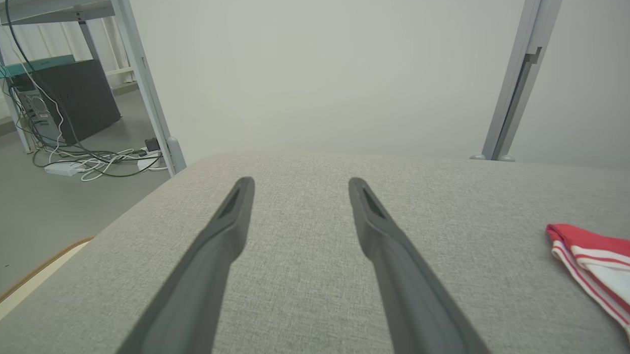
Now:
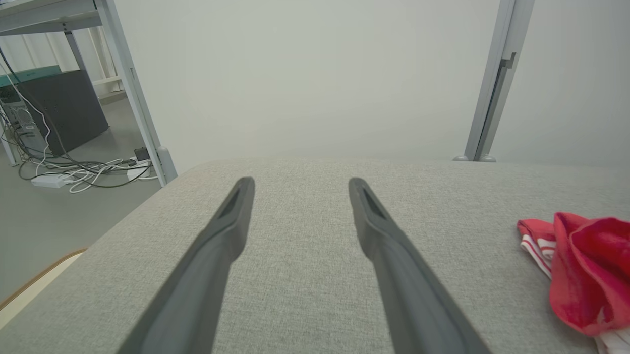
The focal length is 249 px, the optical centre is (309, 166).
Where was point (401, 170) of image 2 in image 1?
[418, 168]
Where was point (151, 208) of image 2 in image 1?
[158, 198]
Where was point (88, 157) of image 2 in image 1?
[100, 146]
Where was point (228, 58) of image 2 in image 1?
[239, 48]
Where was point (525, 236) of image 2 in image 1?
[556, 242]
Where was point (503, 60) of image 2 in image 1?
[527, 54]
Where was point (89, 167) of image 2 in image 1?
[101, 156]
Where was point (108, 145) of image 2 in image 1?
[120, 135]
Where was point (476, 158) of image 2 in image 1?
[494, 157]
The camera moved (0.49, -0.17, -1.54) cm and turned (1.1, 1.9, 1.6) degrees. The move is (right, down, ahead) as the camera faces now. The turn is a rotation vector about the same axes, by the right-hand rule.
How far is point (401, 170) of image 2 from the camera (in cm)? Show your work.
Same point in image 1: (418, 168)
Lens distortion: small
With the camera's turn undone = (418, 168) rotated by (-1.1, -1.9, -1.6) degrees = (408, 170)
Disparity in x = 408 - 401 = 7 px, too small to triangulate
Estimated depth: about 39.2 cm
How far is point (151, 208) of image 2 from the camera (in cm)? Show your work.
Same point in image 1: (158, 198)
Lens distortion: small
With the camera's turn undone = (158, 198) rotated by (-1.1, -1.9, -1.6) degrees = (147, 208)
Disparity in x = 147 - 151 = -4 px, too small to triangulate
Estimated depth: about 36.2 cm
